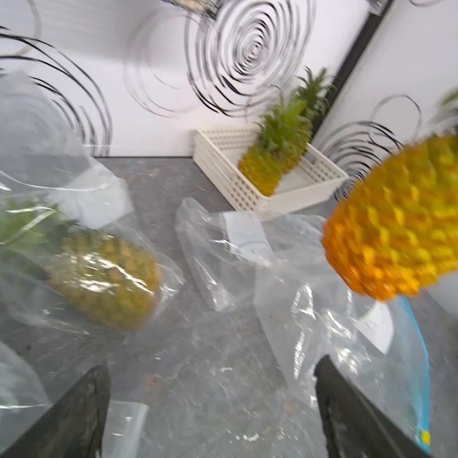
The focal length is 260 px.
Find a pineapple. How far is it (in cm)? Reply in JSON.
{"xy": [282, 142], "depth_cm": 47.1}
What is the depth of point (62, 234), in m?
0.265
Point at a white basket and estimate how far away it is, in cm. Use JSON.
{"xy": [312, 175], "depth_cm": 73.6}
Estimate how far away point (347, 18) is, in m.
0.625
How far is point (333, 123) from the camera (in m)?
0.786
